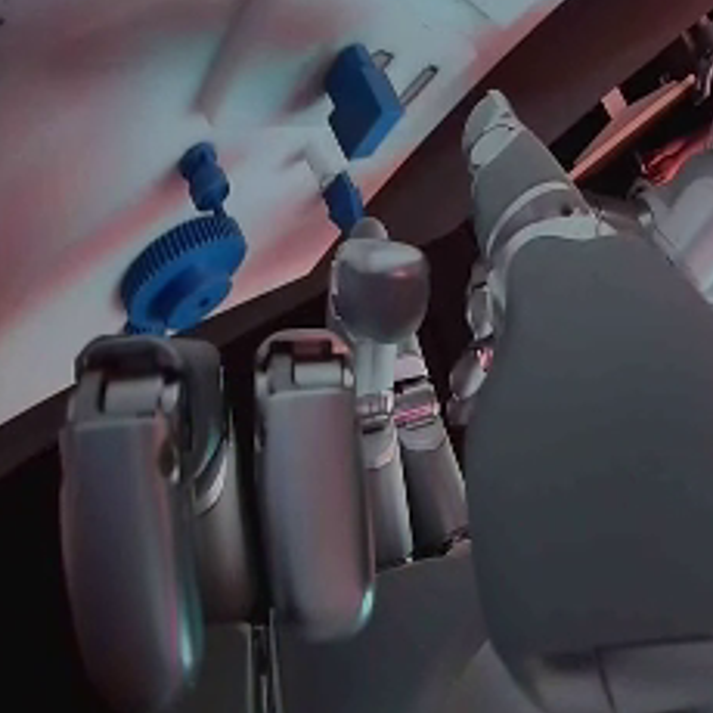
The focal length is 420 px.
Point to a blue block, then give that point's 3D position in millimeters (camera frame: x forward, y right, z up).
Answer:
[358,94], at (123, -2, 65)

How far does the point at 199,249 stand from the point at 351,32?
9.6cm

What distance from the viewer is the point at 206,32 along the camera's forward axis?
97mm

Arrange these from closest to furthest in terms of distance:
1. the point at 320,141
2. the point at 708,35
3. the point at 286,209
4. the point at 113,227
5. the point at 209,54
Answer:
1. the point at 209,54
2. the point at 113,227
3. the point at 320,141
4. the point at 286,209
5. the point at 708,35

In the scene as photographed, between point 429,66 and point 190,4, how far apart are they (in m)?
0.107

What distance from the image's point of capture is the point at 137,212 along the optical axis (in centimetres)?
14.4

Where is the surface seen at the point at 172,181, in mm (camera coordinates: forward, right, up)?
(143, -69, 48)

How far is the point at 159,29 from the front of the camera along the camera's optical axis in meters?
0.087

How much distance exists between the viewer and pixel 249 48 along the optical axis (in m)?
0.102

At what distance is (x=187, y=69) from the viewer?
10.4 cm

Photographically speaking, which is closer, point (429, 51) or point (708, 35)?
point (429, 51)

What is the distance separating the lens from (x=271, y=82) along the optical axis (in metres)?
0.118

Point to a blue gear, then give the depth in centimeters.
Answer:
[184, 265], 17.6 centimeters

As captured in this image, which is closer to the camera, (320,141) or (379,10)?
(379,10)

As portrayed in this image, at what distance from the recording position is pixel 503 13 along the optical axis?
0.147m

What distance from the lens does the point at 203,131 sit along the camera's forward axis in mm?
131

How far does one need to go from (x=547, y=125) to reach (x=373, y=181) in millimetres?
307

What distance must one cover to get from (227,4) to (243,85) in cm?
2.2

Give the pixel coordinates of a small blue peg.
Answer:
(206, 172)

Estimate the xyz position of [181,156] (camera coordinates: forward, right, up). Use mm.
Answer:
(135, -63, 52)
